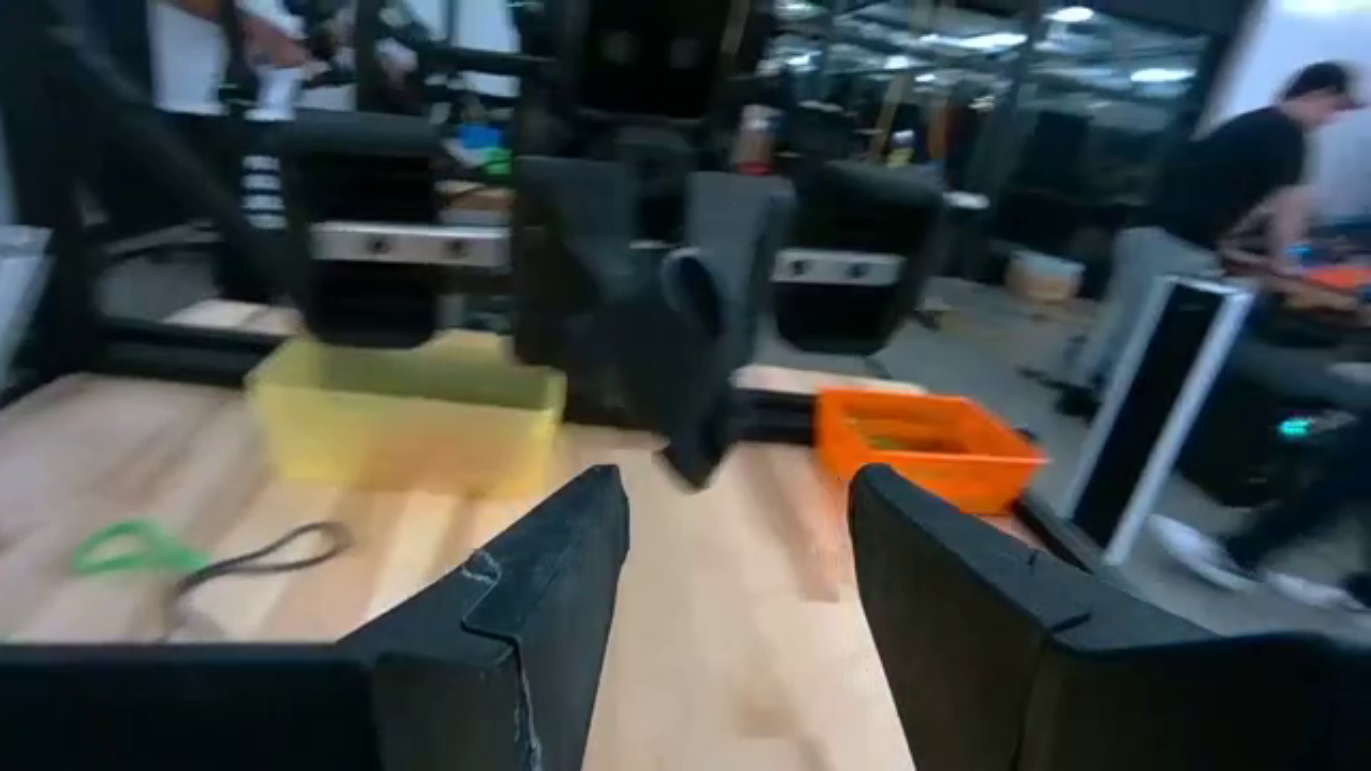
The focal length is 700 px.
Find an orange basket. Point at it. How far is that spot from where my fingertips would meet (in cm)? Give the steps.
Where the fingertips would meet: at (749, 498), depth ≈ 10.9 cm
Orange basket: at (935, 437), depth ≈ 62.0 cm
Forward = object depth - fingertip depth = 62.0 - 10.9 = 51.1 cm
Right of the fingertips ≈ 21.5 cm
Down from the fingertips ≈ 3.4 cm
Distance = sqrt(forward^2 + right^2 + down^2) = sqrt(51.1^2 + 21.5^2 + 3.4^2) = 55.5 cm
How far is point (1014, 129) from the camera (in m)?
4.533
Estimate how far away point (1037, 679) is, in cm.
6.2
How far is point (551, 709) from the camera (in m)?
0.068
